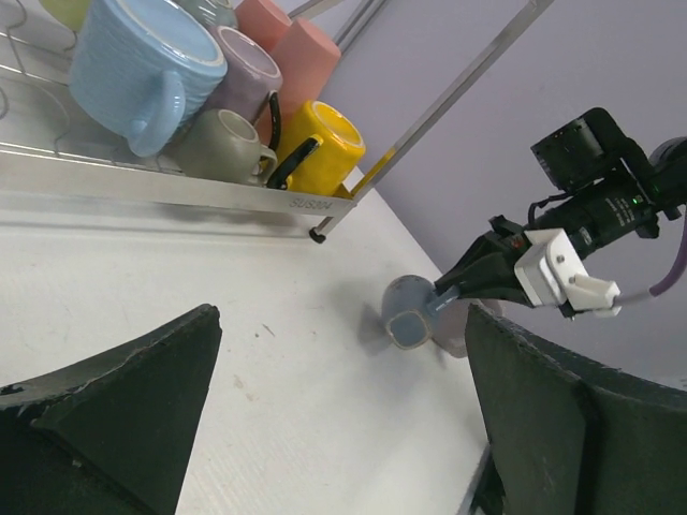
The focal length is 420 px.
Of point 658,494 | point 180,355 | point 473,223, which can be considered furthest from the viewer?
point 473,223

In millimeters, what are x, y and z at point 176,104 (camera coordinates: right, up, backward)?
(-117, 110, -293)

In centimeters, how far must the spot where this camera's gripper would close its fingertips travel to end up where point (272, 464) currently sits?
19.3

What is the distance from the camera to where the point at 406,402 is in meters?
0.446

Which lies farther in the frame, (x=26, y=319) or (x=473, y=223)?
(x=473, y=223)

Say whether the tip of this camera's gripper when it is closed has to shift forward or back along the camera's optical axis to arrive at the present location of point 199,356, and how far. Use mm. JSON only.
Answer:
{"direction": "back", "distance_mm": 20}

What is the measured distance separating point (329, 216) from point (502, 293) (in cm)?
21.1

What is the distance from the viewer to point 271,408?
0.320 m

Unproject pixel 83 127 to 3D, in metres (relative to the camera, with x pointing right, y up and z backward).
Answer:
(-0.233, 0.120, -0.372)

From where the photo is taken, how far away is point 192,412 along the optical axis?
12.4cm

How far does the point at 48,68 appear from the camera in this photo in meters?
0.387

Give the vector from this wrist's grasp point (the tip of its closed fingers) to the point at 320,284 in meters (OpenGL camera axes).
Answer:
(-0.027, -0.008, -0.329)

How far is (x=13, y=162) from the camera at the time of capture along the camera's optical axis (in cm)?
23.0

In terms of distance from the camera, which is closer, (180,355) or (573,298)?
(180,355)

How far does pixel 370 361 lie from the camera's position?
0.450m

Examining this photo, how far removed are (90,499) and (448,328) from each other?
1.712 ft

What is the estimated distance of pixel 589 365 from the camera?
9.1cm

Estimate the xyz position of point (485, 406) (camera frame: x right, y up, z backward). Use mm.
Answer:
(44, -45, -129)

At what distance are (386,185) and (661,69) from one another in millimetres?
469

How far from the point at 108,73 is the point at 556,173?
386mm

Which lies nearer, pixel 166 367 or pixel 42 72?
pixel 166 367

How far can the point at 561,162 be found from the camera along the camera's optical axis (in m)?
0.391

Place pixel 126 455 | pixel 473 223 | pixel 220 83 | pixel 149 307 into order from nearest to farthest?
1. pixel 126 455
2. pixel 149 307
3. pixel 220 83
4. pixel 473 223

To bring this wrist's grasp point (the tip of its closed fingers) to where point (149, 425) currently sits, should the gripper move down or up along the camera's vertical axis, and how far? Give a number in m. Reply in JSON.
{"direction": "down", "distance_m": 0.020}

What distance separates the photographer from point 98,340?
0.261 m

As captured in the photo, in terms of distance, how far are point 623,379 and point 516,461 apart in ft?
0.124

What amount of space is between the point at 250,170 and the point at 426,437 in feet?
1.034
